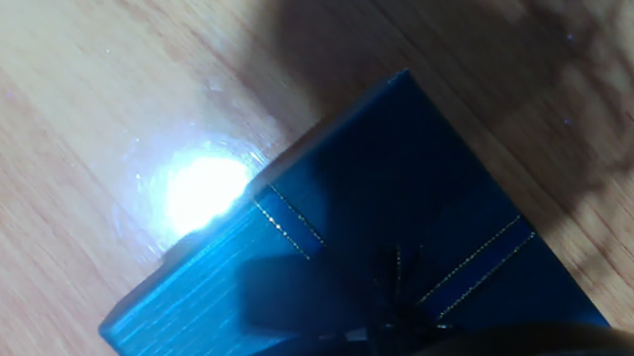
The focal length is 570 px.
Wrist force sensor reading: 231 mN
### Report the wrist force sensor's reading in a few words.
231 mN

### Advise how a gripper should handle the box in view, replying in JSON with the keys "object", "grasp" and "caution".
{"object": "blue box with a ribbon", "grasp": "hold it by two opposite sides", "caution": "squeeze gently and avoid snagging the ribbon"}

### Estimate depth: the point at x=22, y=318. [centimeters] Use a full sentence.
In camera coordinates, the point at x=22, y=318 has a depth of 30.2 cm.

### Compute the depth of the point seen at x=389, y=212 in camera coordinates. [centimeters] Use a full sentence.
In this image, the depth of the point seen at x=389, y=212 is roughly 19.9 cm.

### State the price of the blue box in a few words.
Can't tell from the photo.

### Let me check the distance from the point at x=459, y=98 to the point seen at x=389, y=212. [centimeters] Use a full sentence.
The point at x=459, y=98 and the point seen at x=389, y=212 sit about 13.7 cm from each other.

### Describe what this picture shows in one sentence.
A shiny blue box with a dark blue, gold-edged ribbon sits on a light wood-grain surface, beside a bright glare of reflected light.

